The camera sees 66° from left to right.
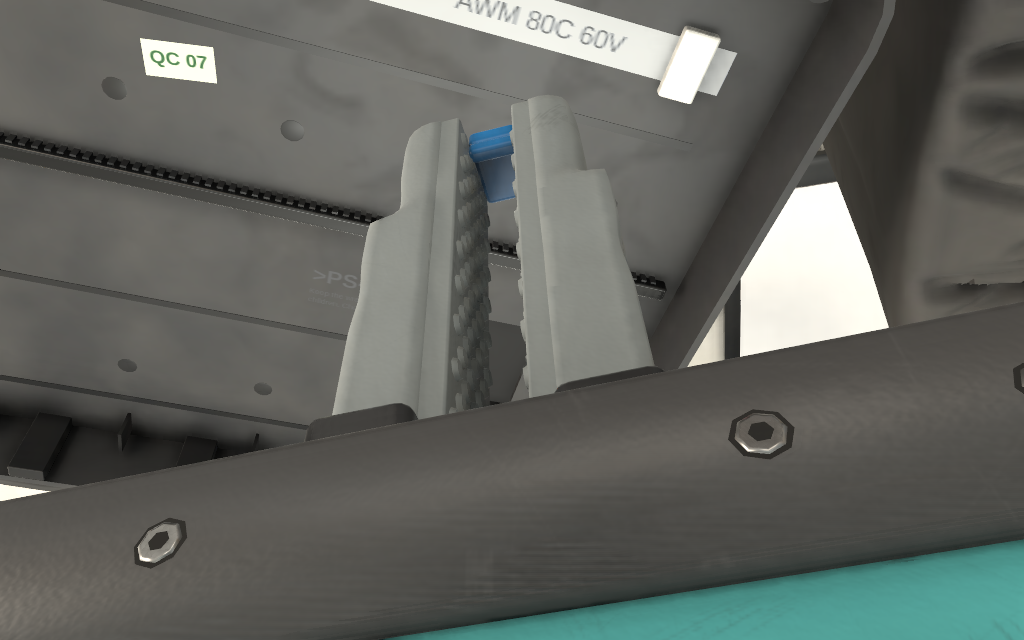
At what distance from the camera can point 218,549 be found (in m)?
0.065

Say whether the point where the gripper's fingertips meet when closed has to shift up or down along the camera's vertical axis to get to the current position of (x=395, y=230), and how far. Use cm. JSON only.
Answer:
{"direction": "down", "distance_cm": 1.8}

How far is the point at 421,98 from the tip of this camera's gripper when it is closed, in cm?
12.0

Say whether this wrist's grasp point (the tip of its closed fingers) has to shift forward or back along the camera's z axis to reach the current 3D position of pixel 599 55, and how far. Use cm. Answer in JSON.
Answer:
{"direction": "forward", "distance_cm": 10.1}

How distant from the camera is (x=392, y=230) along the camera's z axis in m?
0.119

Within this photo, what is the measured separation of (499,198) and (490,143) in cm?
1.3

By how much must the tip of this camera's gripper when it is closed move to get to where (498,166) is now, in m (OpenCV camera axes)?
(0.000, 0.002, -0.002)

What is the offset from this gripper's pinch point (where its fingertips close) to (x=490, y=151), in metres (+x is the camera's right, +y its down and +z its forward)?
(-0.001, 0.001, -0.007)

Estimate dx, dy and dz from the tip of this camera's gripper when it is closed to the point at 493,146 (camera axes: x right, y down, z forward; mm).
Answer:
(-1, 0, -8)

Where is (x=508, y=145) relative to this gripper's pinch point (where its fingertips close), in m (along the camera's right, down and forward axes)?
(0.002, 0.000, -0.008)

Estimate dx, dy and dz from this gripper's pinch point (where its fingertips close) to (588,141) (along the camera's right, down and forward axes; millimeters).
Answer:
(29, -30, 121)

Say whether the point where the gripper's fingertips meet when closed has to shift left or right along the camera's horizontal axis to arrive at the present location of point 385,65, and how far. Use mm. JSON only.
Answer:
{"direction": "left", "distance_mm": 38}

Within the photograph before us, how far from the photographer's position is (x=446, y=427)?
0.224 ft

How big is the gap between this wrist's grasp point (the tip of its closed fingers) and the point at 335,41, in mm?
123

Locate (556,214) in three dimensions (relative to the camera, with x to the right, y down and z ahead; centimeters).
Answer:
(0.6, -1.5, 11.0)

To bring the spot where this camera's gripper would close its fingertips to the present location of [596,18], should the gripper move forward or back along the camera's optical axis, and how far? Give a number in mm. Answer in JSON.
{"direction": "forward", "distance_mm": 93}

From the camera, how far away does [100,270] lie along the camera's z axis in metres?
0.302

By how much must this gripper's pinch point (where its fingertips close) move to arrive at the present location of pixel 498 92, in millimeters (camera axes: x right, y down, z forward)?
(-2, -44, 108)
